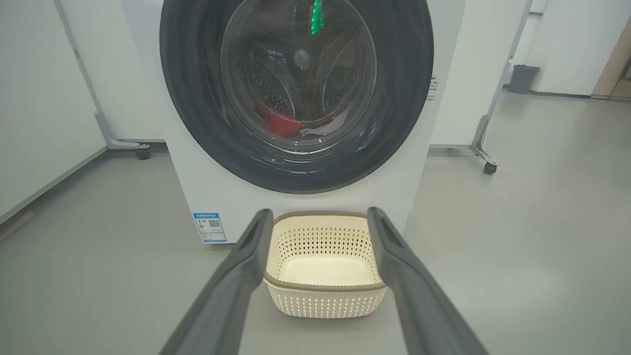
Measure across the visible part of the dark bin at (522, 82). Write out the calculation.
Physical span ≈ 28.7 cm
Edges: (519, 93), (527, 65)
Span in the image = √((527 − 519)² + (93 − 65)²) = 29 px
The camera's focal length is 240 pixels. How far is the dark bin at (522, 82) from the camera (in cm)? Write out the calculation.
Distance from the camera = focal length × physical span ÷ span in the image = 240 × 28.7 ÷ 29 = 237.5 cm
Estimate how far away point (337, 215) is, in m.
0.596
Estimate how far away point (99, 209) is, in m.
0.762
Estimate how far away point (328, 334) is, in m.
0.467
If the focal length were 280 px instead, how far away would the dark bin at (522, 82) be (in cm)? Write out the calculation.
Distance from the camera = focal length × physical span ÷ span in the image = 280 × 28.7 ÷ 29 = 277.1 cm
